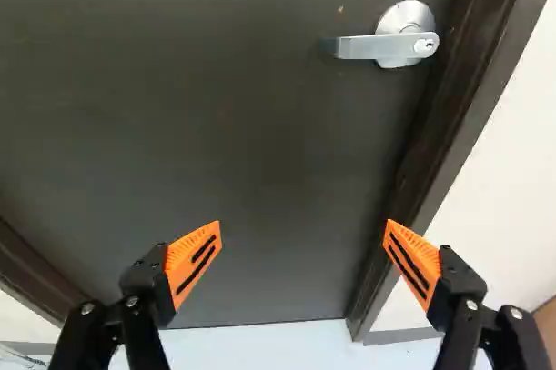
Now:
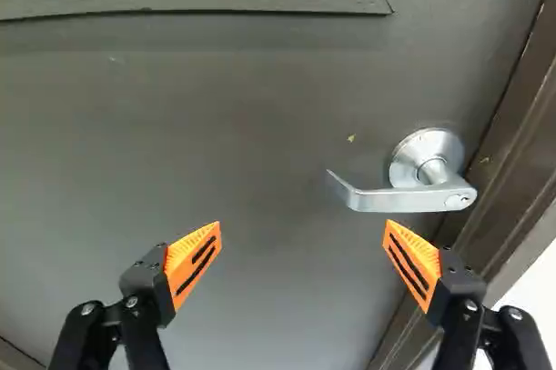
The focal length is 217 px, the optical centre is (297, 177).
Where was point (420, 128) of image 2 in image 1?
[398, 0]
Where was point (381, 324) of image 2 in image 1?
[371, 225]
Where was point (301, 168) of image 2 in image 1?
[300, 41]
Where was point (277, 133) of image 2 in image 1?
[279, 2]
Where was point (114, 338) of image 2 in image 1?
on the gripper
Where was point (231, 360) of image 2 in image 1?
[240, 265]
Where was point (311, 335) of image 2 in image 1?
[310, 237]
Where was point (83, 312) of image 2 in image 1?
on the gripper
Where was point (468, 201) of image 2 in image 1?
[432, 47]
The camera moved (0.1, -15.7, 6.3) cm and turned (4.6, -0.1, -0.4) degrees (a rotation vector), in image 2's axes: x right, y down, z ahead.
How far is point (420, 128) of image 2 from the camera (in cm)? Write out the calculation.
Match in image 1: (398, 0)
Lens distortion: small
With the camera's turn undone = (398, 0) rotated by (-4.6, 0.1, 0.4) degrees = (394, 28)
Disparity in y = 28 - 128 = -100 px
Pixels from centre = 28 - 177 = -149 px
Depth = (focal length * move down - pixels from centre * move ahead) / disparity = (217 * (-15.7) - (-149) * 6.3) / (-100) = (-3406.9 - (-938.7)) / (-100) = -2468.2 / (-100) = 24.7 cm
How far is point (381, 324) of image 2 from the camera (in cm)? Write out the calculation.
Match in image 1: (371, 225)
Lens distortion: small
With the camera's turn undone = (371, 225) rotated by (-4.6, 0.1, 0.4) degrees = (373, 244)
Disparity in y = 244 - 324 = -80 px
Pixels from centre = 244 - 177 = 67 px
Depth = (focal length * move down - pixels from centre * move ahead) / disparity = (217 * (-15.7) - 67 * 6.3) / (-80) = (-3406.9 - 422.1) / (-80) = -3829 / (-80) = 47.9 cm
